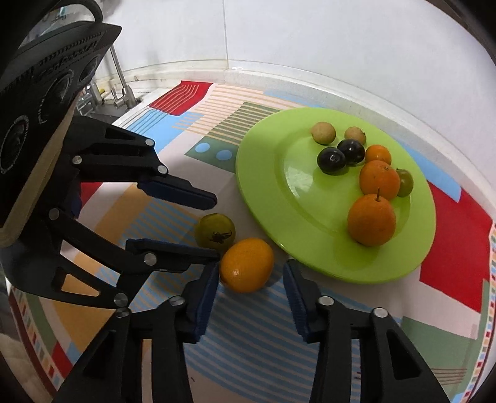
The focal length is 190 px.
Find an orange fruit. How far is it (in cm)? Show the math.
Location: (247, 265)
Edges: (230, 288), (264, 241)
Apparent span = √((264 − 230)² + (288 − 241)²) = 58 px
Physical span ≈ 3.6 cm
Distance = focal length × physical span ÷ apparent span = 190 × 3.6 ÷ 58 = 11.8 cm
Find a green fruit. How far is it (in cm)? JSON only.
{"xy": [405, 177], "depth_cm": 14.3}
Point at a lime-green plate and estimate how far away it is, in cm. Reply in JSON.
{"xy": [300, 205], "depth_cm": 15.5}
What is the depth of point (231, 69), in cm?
25.6
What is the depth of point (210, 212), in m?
0.16
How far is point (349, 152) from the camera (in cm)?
16.4
